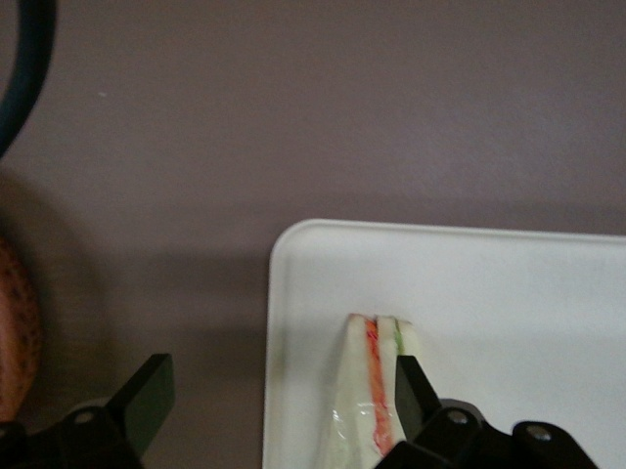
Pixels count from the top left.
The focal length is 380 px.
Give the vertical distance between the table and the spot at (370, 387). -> around 2 inches
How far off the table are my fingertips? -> around 5 inches
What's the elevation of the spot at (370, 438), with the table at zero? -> around 3 inches
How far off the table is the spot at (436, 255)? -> around 0 inches
